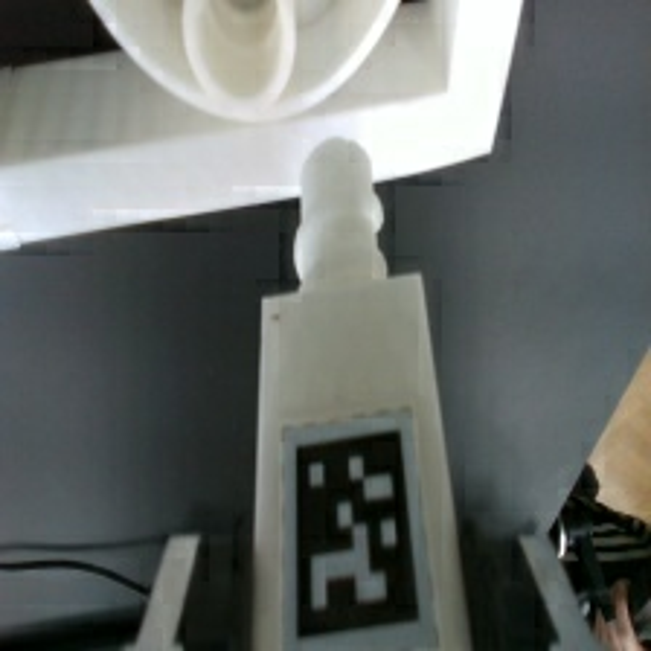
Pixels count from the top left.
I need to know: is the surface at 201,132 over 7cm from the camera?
Yep
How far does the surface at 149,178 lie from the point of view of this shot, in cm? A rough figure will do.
16
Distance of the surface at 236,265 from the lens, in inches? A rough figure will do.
9
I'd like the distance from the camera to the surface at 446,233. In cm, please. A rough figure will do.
23
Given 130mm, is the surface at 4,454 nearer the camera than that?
Nope
